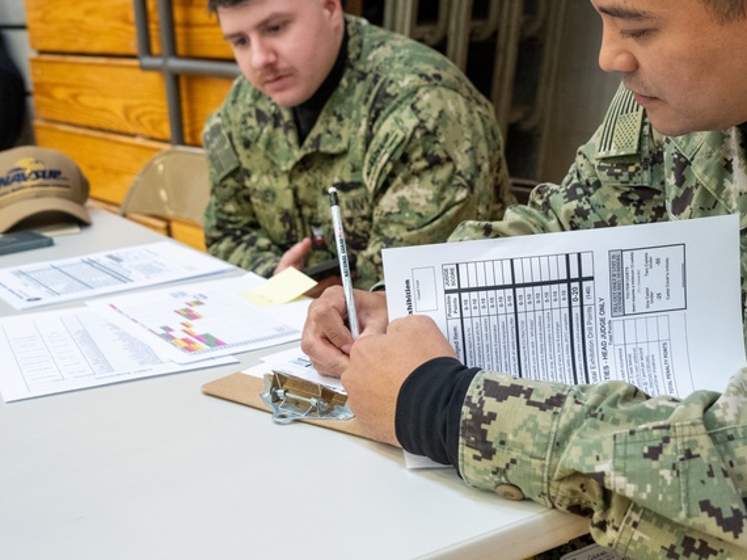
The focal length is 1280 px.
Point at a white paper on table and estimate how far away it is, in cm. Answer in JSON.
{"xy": [587, 302], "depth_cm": 95.0}
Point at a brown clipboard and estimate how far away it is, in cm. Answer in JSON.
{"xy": [254, 400], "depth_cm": 98.9}
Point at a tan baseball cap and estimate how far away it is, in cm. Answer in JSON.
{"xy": [29, 188], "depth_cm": 166.7}
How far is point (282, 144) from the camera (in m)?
1.712
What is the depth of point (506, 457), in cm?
83.2
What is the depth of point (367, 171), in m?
1.619
